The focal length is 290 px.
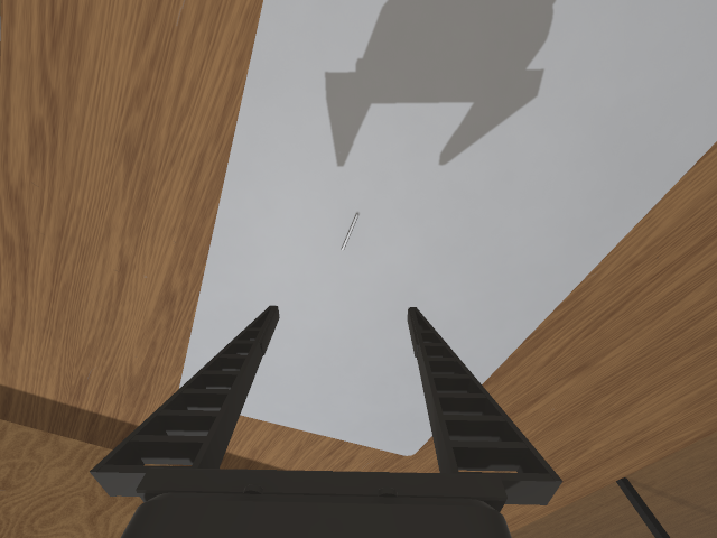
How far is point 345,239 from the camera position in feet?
0.839

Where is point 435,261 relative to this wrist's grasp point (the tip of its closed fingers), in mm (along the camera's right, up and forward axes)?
(80, 30, 116)

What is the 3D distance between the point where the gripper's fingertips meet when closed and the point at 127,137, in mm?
215

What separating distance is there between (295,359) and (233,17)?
0.991 ft

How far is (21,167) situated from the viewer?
0.226 metres

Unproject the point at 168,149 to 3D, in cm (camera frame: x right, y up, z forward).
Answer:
(-14.6, 9.2, 22.1)

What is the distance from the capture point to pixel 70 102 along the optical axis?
0.205 meters

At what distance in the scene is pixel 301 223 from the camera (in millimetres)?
250

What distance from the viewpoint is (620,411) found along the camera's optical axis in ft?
1.262

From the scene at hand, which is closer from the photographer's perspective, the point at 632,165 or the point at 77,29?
the point at 77,29

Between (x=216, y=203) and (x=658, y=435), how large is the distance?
0.645m

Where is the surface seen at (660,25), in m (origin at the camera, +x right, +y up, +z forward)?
(0.196, 0.158, 0.187)

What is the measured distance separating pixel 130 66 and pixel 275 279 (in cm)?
18.5

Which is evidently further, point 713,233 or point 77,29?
point 713,233

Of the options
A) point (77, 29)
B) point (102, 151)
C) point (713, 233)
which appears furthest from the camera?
point (713, 233)

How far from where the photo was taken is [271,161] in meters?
0.225

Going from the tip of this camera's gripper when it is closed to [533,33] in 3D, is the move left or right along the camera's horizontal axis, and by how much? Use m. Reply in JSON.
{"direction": "right", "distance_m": 0.123}

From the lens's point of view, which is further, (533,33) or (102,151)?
(102,151)

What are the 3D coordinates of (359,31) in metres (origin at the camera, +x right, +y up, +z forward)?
(0.000, 0.154, 0.187)

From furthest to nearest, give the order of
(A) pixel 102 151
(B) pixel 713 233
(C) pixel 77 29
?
1. (B) pixel 713 233
2. (A) pixel 102 151
3. (C) pixel 77 29

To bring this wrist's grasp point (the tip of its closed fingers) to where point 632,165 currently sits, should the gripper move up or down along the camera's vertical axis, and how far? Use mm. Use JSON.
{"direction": "up", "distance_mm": 106}

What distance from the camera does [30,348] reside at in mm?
318

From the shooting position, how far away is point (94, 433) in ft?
1.299

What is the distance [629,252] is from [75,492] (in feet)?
2.383

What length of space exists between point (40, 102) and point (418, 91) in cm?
26.8

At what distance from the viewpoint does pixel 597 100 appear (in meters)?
0.207

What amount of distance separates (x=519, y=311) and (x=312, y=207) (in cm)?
23.5
